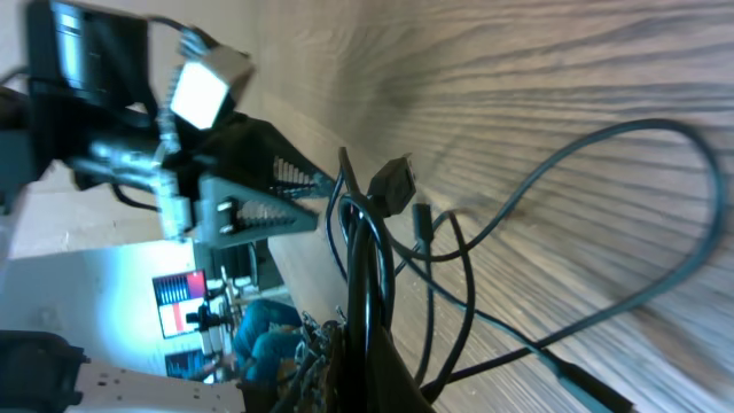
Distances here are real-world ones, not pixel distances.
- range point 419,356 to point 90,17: 358 mm
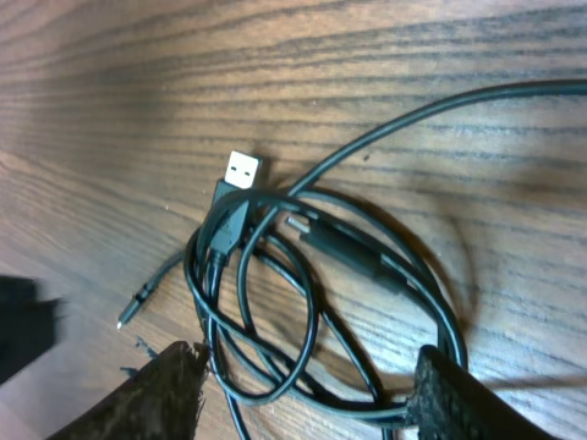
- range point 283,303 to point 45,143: 184 mm
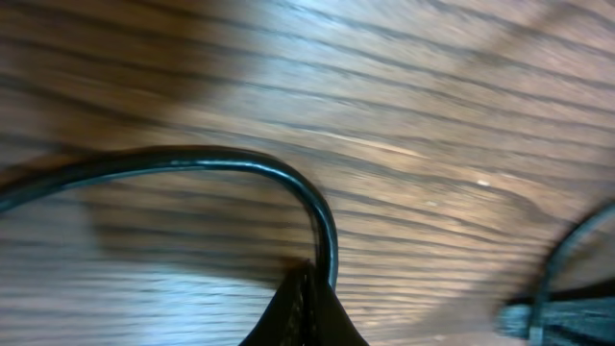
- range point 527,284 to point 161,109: 173 mm
